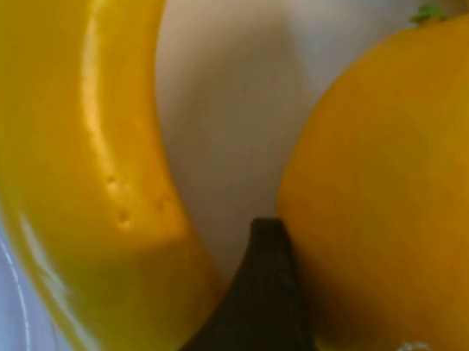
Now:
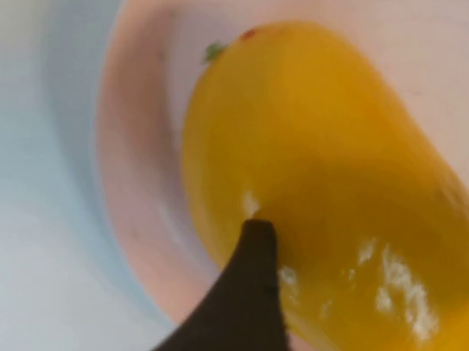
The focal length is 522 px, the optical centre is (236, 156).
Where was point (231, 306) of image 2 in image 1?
on the gripper
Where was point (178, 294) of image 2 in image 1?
out of view
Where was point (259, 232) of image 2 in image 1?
on the gripper
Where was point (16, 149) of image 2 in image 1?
out of view
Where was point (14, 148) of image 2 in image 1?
out of view
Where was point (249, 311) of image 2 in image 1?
on the gripper
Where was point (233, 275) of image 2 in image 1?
on the gripper
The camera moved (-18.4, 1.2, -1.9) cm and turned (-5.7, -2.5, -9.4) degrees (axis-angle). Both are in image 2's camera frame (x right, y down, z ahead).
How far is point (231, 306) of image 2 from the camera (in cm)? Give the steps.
Same point in image 1: it moves with the camera, so can't triangulate
Estimated depth ≈ 8.2 cm
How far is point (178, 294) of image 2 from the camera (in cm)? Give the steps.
Same point in image 1: out of view, so can't triangulate
Estimated depth ≈ 18.4 cm
